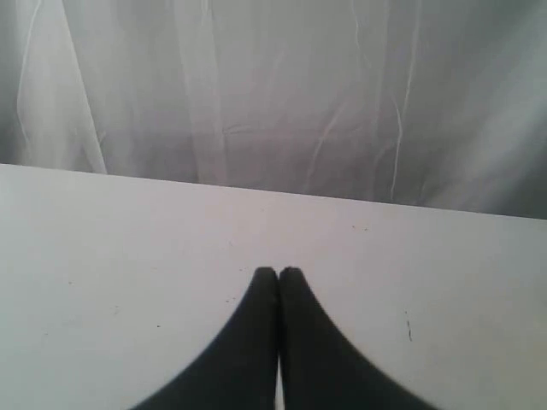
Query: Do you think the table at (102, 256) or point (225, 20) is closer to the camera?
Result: It looks like the table at (102, 256) is nearer.
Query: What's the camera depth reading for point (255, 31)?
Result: The depth is 0.693 metres.
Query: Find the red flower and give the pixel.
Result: No red flower in view, so I can't say.
